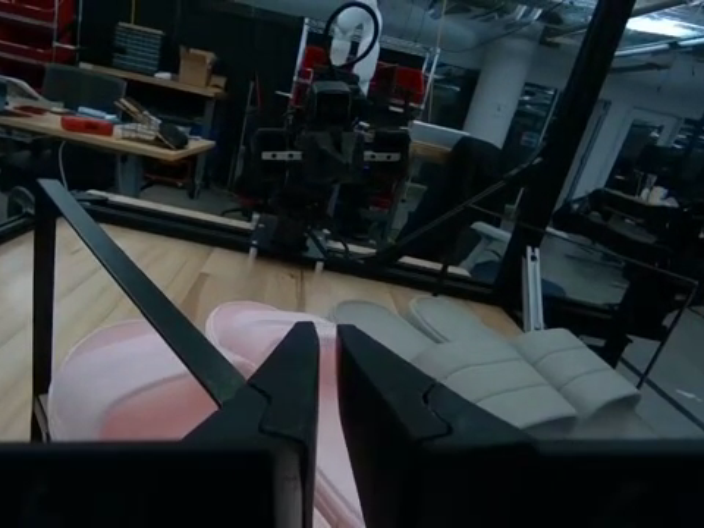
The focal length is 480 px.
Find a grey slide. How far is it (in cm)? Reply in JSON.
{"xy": [481, 368], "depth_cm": 32.2}
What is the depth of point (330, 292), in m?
0.692
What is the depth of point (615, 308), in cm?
82.7
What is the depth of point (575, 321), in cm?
78.3
